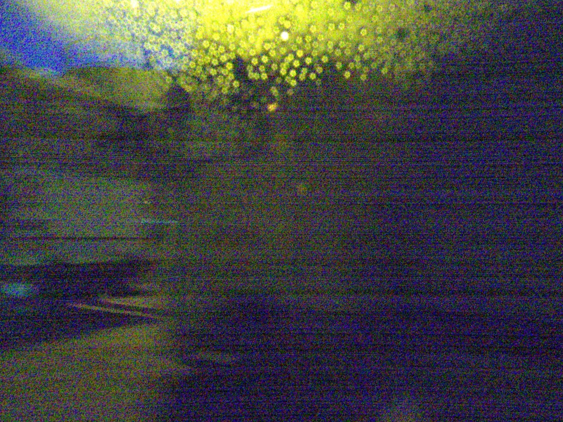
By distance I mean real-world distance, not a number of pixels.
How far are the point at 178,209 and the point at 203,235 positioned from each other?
17.9 inches

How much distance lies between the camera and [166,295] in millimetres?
4755

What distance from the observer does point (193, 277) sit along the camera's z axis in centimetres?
438

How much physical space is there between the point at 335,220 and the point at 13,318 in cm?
733

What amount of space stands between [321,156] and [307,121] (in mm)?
311

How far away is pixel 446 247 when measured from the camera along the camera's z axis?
2792mm

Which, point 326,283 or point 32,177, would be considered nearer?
point 326,283

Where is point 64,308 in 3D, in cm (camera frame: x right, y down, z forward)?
(-443, 193, 939)

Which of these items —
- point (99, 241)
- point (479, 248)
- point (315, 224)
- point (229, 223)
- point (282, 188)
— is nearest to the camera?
point (479, 248)

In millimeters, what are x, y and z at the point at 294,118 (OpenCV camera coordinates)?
(110, -739, 3702)

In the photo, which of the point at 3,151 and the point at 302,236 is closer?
the point at 302,236

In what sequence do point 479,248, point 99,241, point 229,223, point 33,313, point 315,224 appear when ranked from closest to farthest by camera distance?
point 479,248 < point 315,224 < point 229,223 < point 99,241 < point 33,313

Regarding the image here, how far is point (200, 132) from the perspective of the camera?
436 centimetres

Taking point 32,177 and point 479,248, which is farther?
point 32,177

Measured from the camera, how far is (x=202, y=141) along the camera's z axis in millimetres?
4395

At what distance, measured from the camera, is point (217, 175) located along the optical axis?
425 cm

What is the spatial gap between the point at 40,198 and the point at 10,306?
4.06 m

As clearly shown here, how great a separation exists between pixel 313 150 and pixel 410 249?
3.72ft

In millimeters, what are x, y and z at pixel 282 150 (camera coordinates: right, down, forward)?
(13, -496, 3756)

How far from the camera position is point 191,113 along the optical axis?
430 cm

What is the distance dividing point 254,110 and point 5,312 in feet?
24.5

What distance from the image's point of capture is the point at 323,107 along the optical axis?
11.6 feet

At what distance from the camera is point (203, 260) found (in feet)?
14.3
